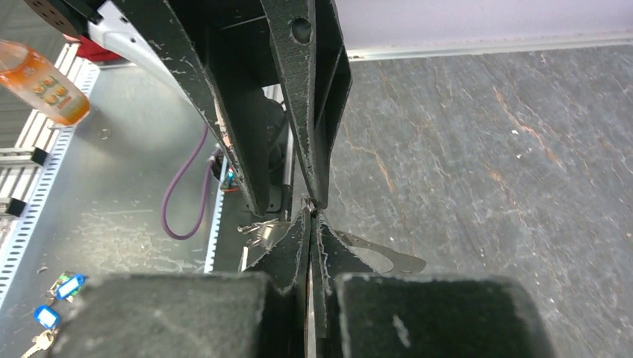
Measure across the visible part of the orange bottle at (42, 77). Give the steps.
True size ≈ 8.2 cm
Opposite edges: (24, 101), (52, 65)
Size in pixels = √((52 - 24)² + (101 - 65)²) = 46 px
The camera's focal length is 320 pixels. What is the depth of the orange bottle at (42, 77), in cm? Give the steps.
Depth = focal length · true size / size in pixels = 320 · 8.2 / 46 = 57.0 cm
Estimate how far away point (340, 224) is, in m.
0.516
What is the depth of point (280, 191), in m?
0.548
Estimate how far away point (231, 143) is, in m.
0.143
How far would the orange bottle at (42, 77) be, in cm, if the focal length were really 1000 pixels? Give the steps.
Depth = focal length · true size / size in pixels = 1000 · 8.2 / 46 = 178.3 cm
